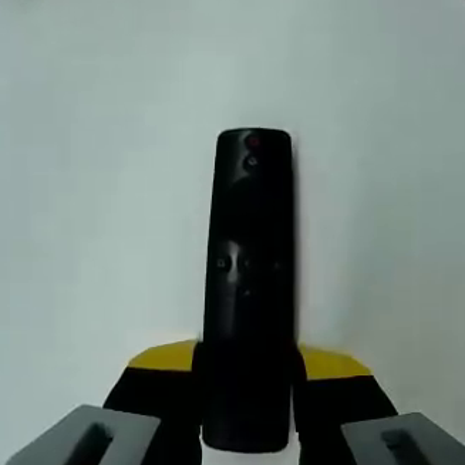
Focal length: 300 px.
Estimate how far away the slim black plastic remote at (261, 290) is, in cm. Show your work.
Actual size ≈ 3.4 cm
Opposite edges: (206, 290), (293, 290)
Size in the image = 293 - 206 = 87 px
Depth = focal length * actual size / size in the image = 300 * 3.4 / 87 = 11.7 cm
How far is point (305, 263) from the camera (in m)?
0.14
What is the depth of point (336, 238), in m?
0.14
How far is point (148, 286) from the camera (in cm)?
13.6
